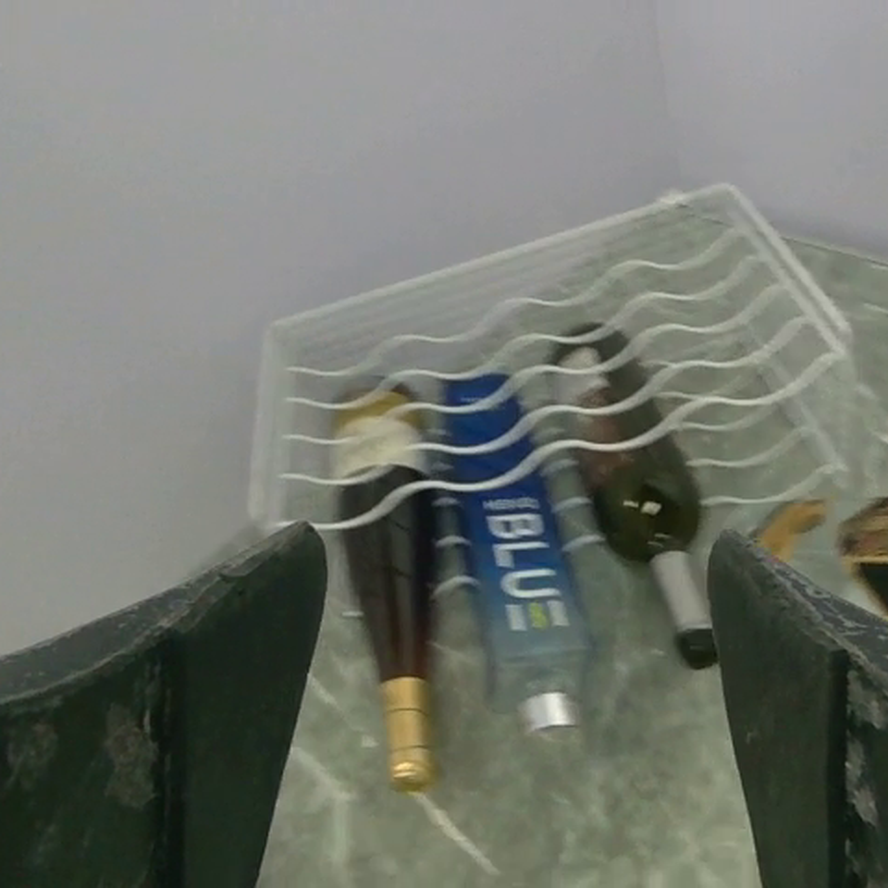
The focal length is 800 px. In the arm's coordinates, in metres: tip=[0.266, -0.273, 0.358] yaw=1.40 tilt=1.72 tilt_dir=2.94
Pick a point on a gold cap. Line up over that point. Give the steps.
Gold cap: at (404, 692)
Where the gripper would land: below the picture
Offset right in the picture ≈ -0.149 m
Offset up in the picture ≈ 0.157 m
Picture right, in the arm's axes = (cos(yaw), sin(yaw)) = (cos(1.40), sin(1.40)) = (0.170, 0.985)
Picture up, in the arm's axes = (-sin(yaw), cos(yaw)) = (-0.985, 0.170)
Move = offset right × picture right + offset up × picture up = -0.149 × (0.170, 0.985) + 0.157 × (-0.985, 0.170) = (-0.180, -0.120) m
New position = tip + move = (0.266, -0.273) + (-0.180, -0.120) = (0.086, -0.393) m
Length of the move = √((-0.180)² + (-0.120)²) = 0.216 m
Lined up already (within 0.02 m)? 0.216 ≥ 0.02, so no
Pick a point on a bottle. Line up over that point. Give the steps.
Bottle: at (639, 481)
Where the gripper would land: below the picture
Offset right in the picture ≈ 0.006 m
Offset up in the picture ≈ 0.277 m
Picture right, in the arm's axes = (cos(yaw), sin(yaw)) = (cos(1.40), sin(1.40)) = (0.170, 0.985)
Picture up, in the arm's axes = (-sin(yaw), cos(yaw)) = (-0.985, 0.170)
Move = offset right × picture right + offset up × picture up = 0.006 × (0.170, 0.985) + 0.277 × (-0.985, 0.170) = (-0.272, 0.053) m
New position = tip + move = (0.266, -0.273) + (-0.272, 0.053) = (-0.006, -0.220) m
Length of the move = √((-0.272)² + 0.053²) = 0.277 m
Lined up already (within 0.02 m)? 0.277 ≥ 0.02, so no
